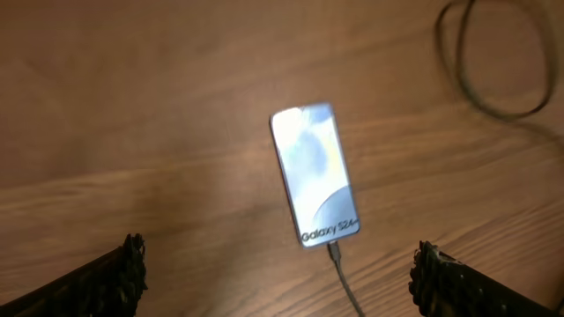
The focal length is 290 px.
- How far back from the lens is pixel x=524, y=20, in centimeters? No need to be exact. Return JSON.
- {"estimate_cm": 41}
- Tell me the distance from the viewpoint to pixel x=389, y=70. (in centimeters) No need to be exact. Return JSON.
- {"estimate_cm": 36}
- Is pixel x=287, y=302 or is pixel x=533, y=54 the farther one from the camera? Return JSON.
- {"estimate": "pixel x=533, y=54"}
